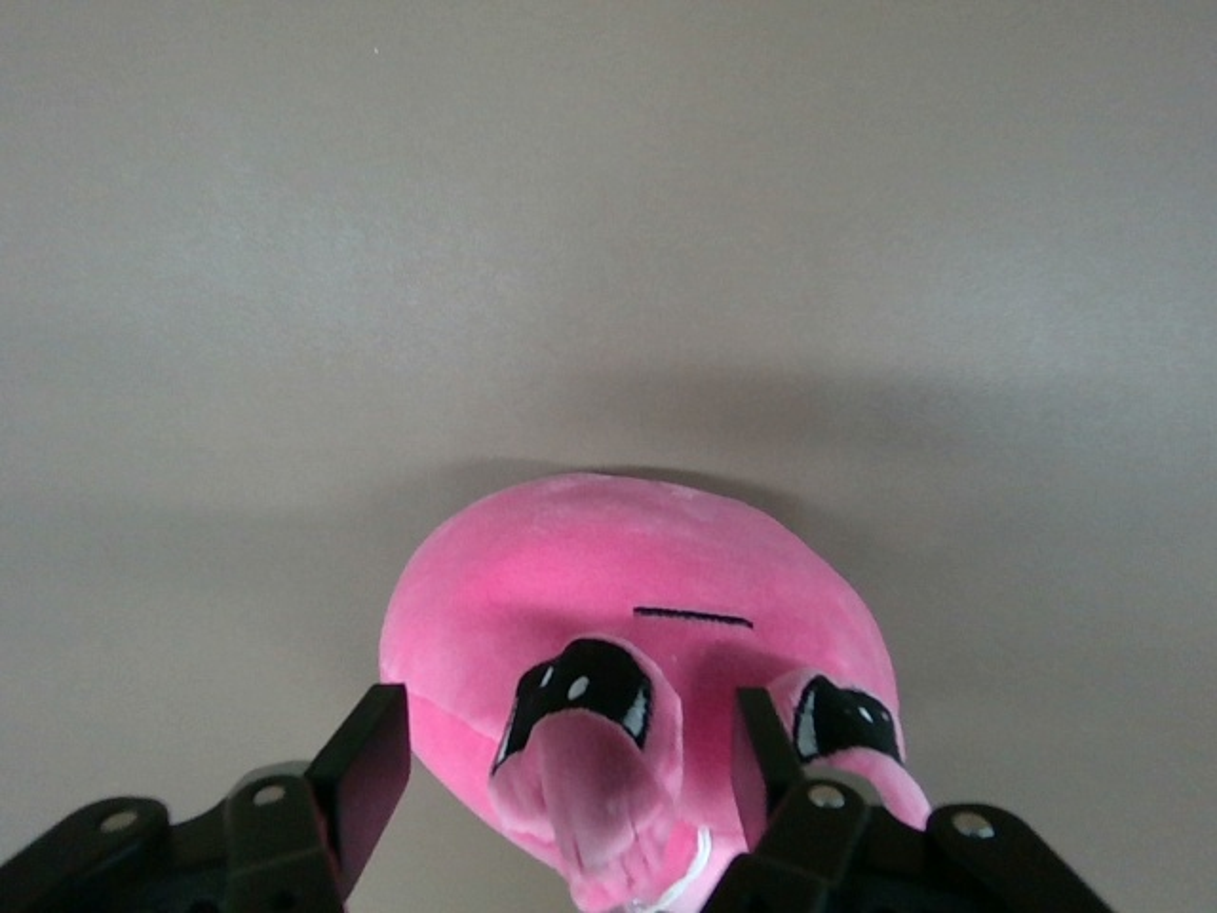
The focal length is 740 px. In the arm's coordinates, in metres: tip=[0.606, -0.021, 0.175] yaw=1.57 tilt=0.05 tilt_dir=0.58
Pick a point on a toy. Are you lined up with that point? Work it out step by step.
Toy: at (628, 571)
Spot straight below the gripper: (568, 743)
Error right in the picture ≈ 0.016 m
Error up in the picture ≈ 0.024 m
Picture right, in the arm's axes = (cos(yaw), sin(yaw)) = (cos(1.57), sin(1.57)) = (0.001, 1.000)
Picture up, in the arm's axes = (-sin(yaw), cos(yaw)) = (-1.000, 0.001)
Move = error right × picture right + error up × picture up = 0.016 × (0.001, 1.000) + 0.024 × (-1.000, 0.001) = (-0.024, 0.016) m
Goal = tip + move = (0.606, -0.021) + (-0.024, 0.016) = (0.582, -0.005) m
Distance to move = √((-0.024)² + 0.016²) = 0.029 m
Lined up (within 0.02 m)? 0.029 ≥ 0.02, so no
